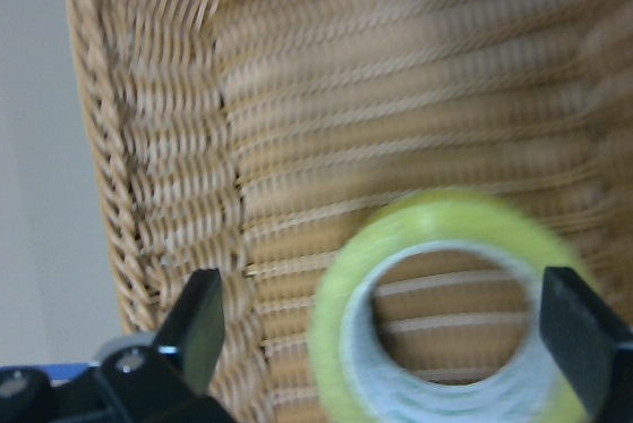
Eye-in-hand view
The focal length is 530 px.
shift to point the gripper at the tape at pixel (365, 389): Left by 0.1 inches, then down by 2.8 inches.
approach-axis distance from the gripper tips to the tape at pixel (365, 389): 1.9 inches.
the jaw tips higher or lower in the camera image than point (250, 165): Lower.
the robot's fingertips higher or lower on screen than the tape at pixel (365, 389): Higher.
